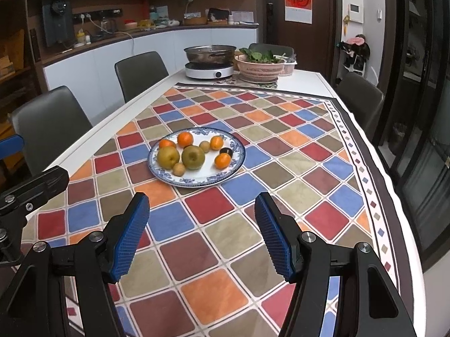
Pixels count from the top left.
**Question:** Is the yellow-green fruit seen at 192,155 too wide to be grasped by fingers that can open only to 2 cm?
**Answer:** Yes

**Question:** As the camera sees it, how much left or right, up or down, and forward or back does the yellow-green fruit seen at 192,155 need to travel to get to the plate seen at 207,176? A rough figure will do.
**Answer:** Right by 3 cm; down by 4 cm; back by 0 cm

